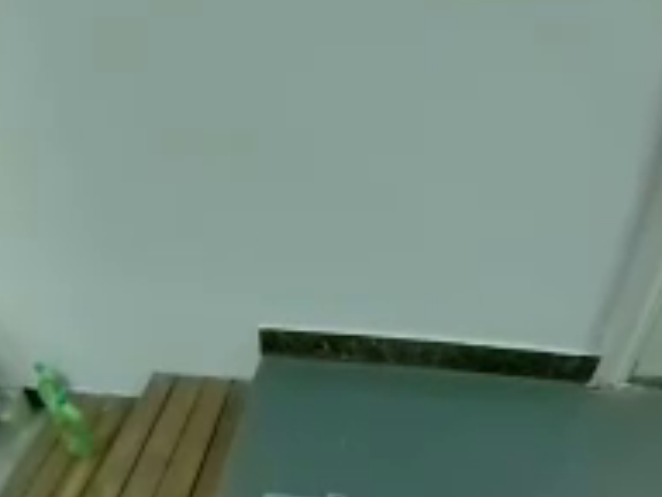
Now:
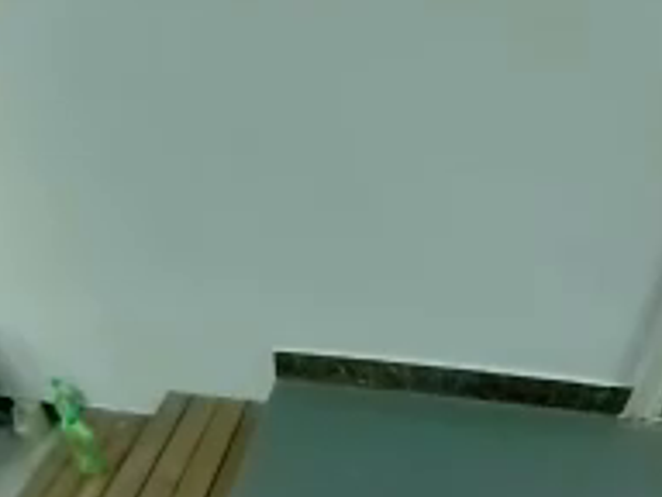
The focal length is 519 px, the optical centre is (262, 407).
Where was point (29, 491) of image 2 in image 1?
[18, 475]
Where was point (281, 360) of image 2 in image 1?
[266, 337]
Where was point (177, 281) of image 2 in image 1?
[164, 263]
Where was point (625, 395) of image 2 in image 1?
[594, 363]
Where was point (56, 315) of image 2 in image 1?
[41, 300]
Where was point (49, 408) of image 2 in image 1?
[33, 395]
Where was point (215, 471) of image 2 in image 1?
[205, 448]
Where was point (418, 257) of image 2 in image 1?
[399, 235]
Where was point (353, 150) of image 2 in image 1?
[338, 134]
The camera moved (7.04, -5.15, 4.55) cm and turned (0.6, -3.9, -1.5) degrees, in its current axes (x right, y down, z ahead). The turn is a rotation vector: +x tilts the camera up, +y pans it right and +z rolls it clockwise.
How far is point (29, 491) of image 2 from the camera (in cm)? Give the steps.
Match in image 1: (18, 475)
Lens distortion: too large to triangulate
Depth by eye ≈ 163.7 cm
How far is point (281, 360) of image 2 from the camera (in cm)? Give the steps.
Match in image 1: (266, 337)
Lens distortion: small
Corrected for the turn = (266, 337) rotated by (-0.6, 3.9, 1.5) degrees = (303, 343)
Parallax in x = 303 − 281 = 22 px
Pixels from centre = 303 − 262 = 41 px
Depth = (focal length × move right − pixels from centre × move ahead) ÷ parallax = (519 × 7.04 − 41 × 4.55) ÷ 22 = (3653.76 − 186.55) ÷ 22 = 3467.21 ÷ 22 = 157.6 cm
